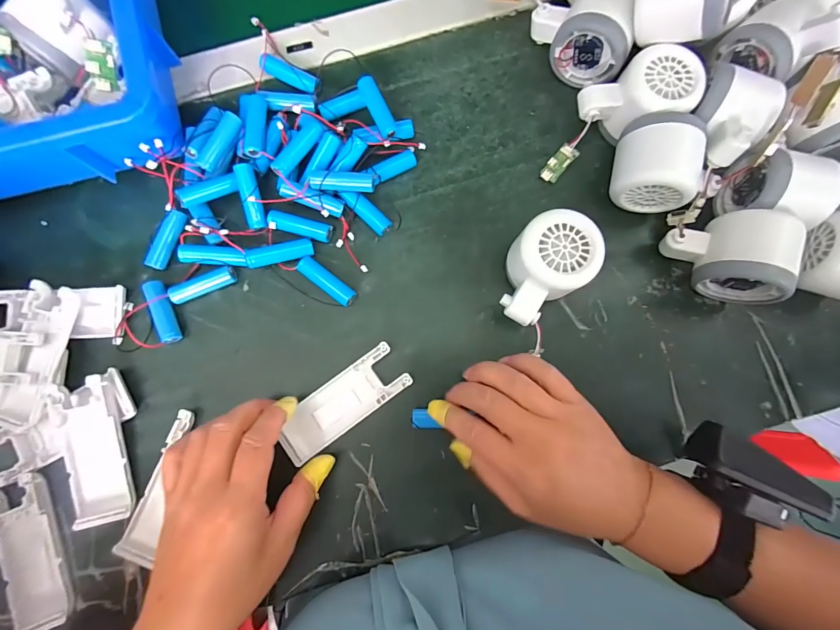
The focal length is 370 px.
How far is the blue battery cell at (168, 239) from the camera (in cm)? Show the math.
Edge pixels: (179, 210), (152, 268)
Physical size ≈ 5.1 cm
Size in the image = sqrt((179 - 152)^2 + (268 - 210)^2) = 64 px
Distance = focal length * physical size / size in the image = 370 * 5.1 / 64 = 29.5 cm
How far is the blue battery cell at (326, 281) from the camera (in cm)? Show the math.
Edge pixels: (299, 260), (352, 301)
Physical size ≈ 5.4 cm
Size in the image = sqrt((352 - 299)^2 + (301 - 260)^2) = 67 px
Distance = focal length * physical size / size in the image = 370 * 5.4 / 67 = 29.8 cm
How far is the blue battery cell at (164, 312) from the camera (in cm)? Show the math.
Edge pixels: (150, 280), (173, 343)
Physical size ≈ 5.2 cm
Size in the image = sqrt((173 - 150)^2 + (343 - 280)^2) = 67 px
Distance = focal length * physical size / size in the image = 370 * 5.2 / 67 = 28.7 cm
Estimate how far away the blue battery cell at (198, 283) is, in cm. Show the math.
Edge pixels: (168, 298), (235, 272)
Physical size ≈ 5.7 cm
Size in the image = sqrt((235 - 168)^2 + (298 - 272)^2) = 72 px
Distance = focal length * physical size / size in the image = 370 * 5.7 / 72 = 29.3 cm
